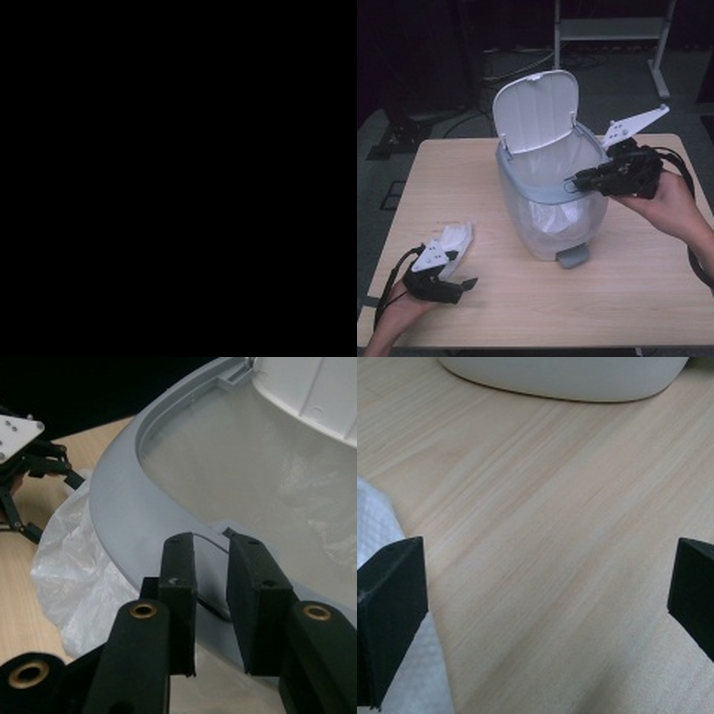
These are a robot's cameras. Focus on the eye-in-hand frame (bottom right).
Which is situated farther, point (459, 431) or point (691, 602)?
point (459, 431)

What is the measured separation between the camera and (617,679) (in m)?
0.130

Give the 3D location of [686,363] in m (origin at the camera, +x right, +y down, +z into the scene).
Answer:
(0.108, -0.123, 0.244)

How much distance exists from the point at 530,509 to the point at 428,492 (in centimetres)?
5.5

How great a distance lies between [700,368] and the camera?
24.2 centimetres

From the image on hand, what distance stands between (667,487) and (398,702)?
160 mm

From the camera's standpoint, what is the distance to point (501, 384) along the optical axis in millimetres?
216

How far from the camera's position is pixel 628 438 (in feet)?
0.661

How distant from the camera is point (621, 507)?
174 millimetres

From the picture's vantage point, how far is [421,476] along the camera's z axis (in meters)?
0.181

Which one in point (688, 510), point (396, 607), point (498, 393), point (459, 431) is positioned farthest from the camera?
point (498, 393)

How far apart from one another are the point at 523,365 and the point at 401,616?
0.565 feet

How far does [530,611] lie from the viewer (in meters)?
0.143

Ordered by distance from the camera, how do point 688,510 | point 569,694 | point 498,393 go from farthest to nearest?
point 498,393
point 688,510
point 569,694

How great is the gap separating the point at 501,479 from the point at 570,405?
76mm

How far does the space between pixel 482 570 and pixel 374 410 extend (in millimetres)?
140

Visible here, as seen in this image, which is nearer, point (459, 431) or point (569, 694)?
point (569, 694)

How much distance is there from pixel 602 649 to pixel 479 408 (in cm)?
16.1

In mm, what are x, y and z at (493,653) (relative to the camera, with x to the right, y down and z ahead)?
(-17, 47, 133)

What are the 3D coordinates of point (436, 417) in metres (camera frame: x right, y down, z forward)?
(-0.062, -0.074, 0.208)

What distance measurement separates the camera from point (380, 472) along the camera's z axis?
18.3 cm

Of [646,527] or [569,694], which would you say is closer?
[569,694]

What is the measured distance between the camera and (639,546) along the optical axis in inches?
6.37
